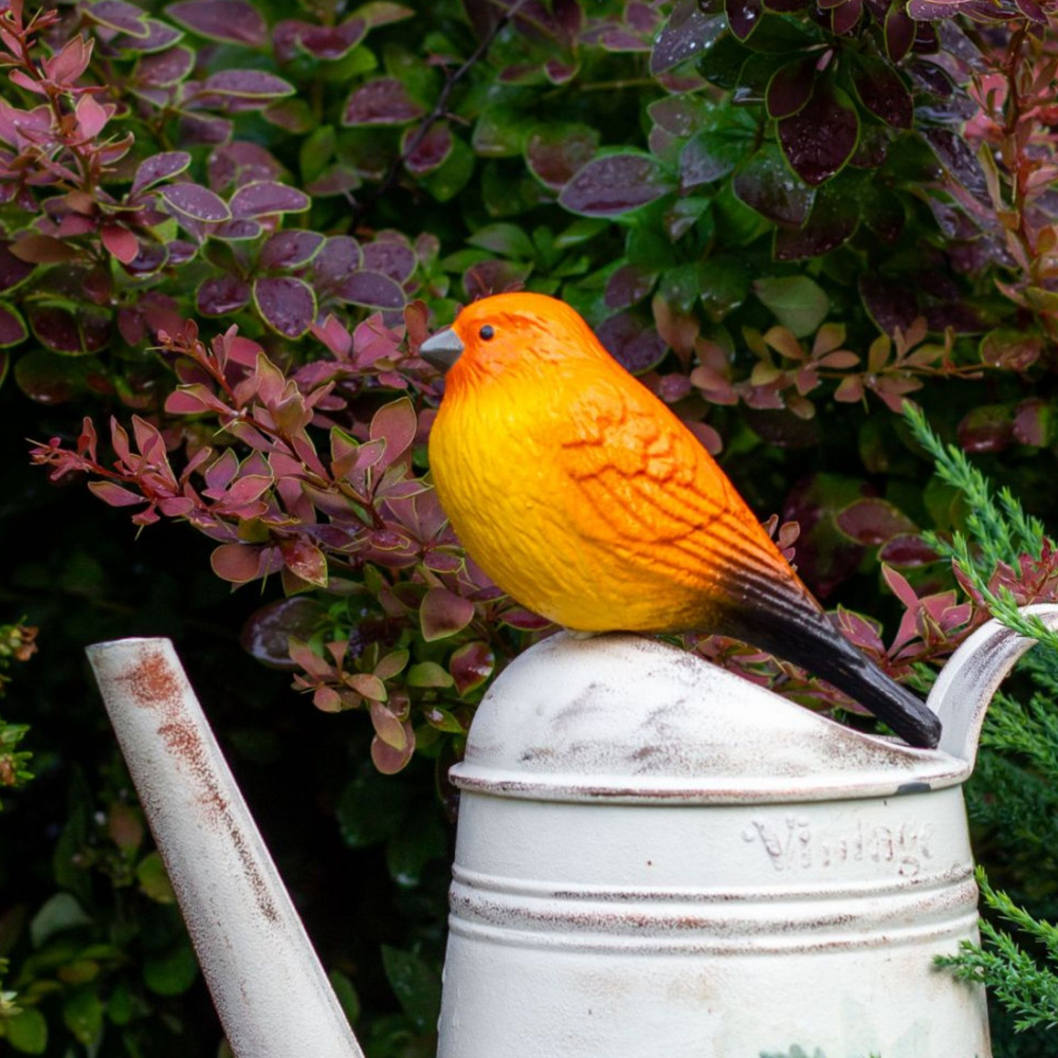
The longest visible dimension of the orange bird figurine is 138 millimeters.
The real-world width of the burgundy leaf at (615, 185) is close to 17 millimeters.
From the image, the width of the orange bird figurine is estimated at 51 millimeters.
